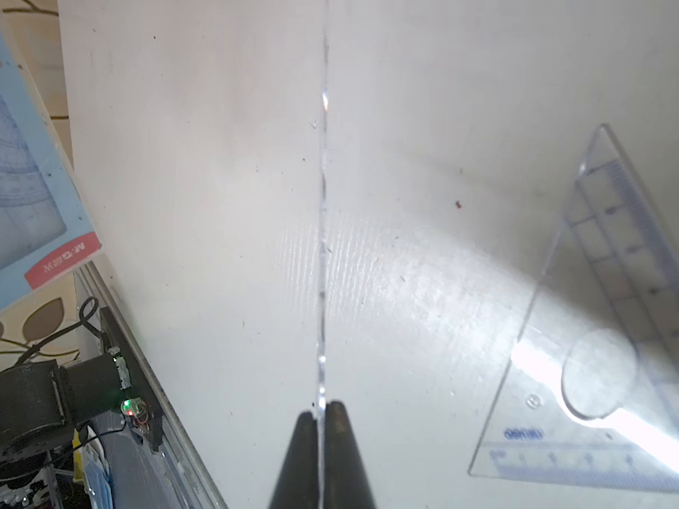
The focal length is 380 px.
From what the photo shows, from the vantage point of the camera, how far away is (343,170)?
155mm

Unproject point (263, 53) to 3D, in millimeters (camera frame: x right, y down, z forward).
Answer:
(-37, -91, 172)

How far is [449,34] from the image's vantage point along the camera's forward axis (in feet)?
0.373

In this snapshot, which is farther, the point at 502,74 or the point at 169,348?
the point at 169,348

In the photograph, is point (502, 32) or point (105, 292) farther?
point (105, 292)

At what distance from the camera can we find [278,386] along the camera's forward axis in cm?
22.9

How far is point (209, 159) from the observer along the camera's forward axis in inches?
8.94

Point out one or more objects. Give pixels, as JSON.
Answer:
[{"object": "clear set square", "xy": [323, 237]}]

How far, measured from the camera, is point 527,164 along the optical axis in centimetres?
10.9

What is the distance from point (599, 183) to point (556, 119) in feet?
0.061

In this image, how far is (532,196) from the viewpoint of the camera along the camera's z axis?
111 millimetres

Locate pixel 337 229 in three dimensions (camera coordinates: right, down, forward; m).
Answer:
(-0.001, -0.011, 0.165)

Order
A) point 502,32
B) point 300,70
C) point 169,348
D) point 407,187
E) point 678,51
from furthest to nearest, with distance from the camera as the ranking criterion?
1. point 169,348
2. point 300,70
3. point 407,187
4. point 502,32
5. point 678,51

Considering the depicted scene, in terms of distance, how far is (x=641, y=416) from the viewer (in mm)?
108

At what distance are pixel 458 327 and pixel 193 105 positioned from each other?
19.7cm

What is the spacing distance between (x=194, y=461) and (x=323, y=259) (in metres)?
0.292

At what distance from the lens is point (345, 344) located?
7.06 inches

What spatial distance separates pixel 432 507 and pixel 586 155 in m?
0.139
